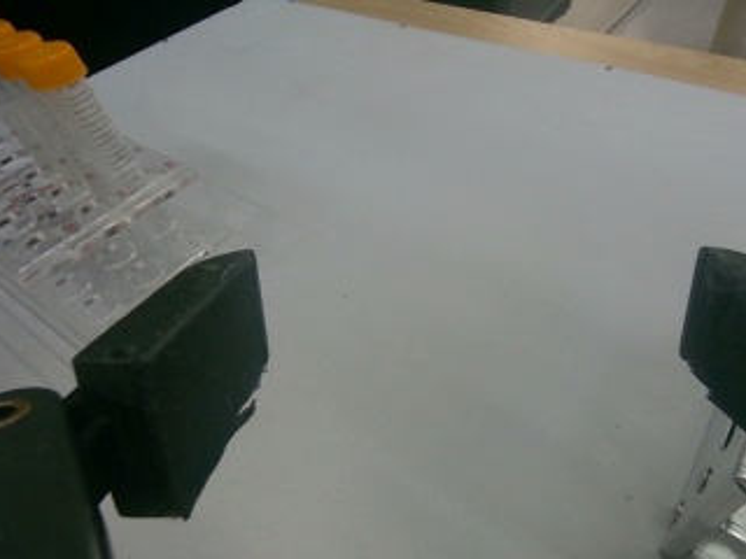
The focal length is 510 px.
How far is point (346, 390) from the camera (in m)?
0.224
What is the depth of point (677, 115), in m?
0.346
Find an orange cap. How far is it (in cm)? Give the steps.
Position in the image: (52, 68)
Opposite edges: (25, 78), (78, 54)
Apparent size = √((78 - 25)² + (78 - 54)²) = 58 px
Actual size ≈ 2.1 cm
Distance = focal length × actual size / apparent size = 510 × 2.1 / 58 = 18.5 cm
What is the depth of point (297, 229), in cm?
29.7
